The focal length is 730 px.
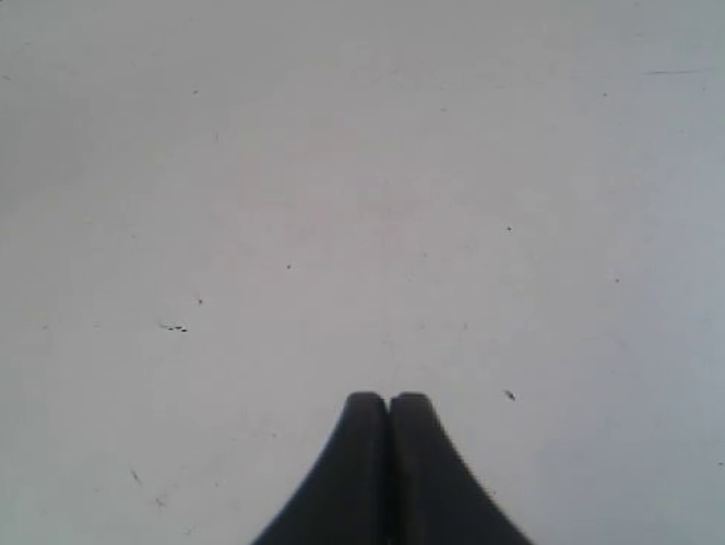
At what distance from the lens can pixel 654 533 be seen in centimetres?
21.8

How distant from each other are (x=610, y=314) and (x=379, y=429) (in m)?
0.193

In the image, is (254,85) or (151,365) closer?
(151,365)

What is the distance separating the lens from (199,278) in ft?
1.119

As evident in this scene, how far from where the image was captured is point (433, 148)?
36.6cm

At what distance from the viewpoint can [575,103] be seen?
0.364 metres

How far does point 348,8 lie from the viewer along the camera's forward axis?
1.613ft

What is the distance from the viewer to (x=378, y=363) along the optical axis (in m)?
0.284

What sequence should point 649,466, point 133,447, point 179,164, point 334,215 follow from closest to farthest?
point 649,466, point 133,447, point 334,215, point 179,164

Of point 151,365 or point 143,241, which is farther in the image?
point 143,241

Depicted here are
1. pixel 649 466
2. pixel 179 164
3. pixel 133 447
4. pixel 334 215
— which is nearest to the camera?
pixel 649 466

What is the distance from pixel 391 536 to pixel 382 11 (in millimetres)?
431

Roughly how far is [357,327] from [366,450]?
0.202m

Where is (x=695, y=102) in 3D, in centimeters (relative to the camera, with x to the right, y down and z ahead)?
(15.7, -8.0, 34.3)

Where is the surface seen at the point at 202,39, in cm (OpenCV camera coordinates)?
(-11.1, -16.2, 51.0)

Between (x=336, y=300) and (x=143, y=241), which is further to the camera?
(x=143, y=241)

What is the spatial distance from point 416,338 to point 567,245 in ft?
0.243

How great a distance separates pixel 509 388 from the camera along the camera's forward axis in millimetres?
262

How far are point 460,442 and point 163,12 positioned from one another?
43.8 cm

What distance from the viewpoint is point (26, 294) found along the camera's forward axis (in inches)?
14.29

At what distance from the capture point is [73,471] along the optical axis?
0.940 ft

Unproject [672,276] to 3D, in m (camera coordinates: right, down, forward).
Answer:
(0.117, 0.002, 0.278)

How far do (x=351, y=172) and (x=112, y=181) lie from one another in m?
0.141
